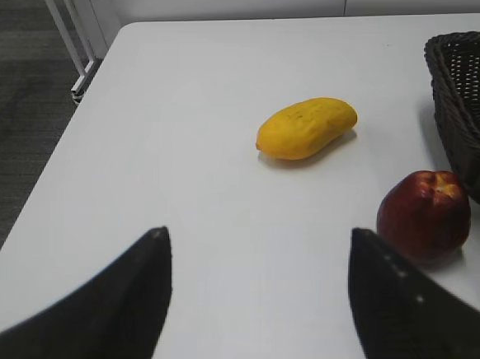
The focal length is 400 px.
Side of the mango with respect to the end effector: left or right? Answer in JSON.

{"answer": "right"}

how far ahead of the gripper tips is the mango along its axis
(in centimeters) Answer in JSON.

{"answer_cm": 31.7}

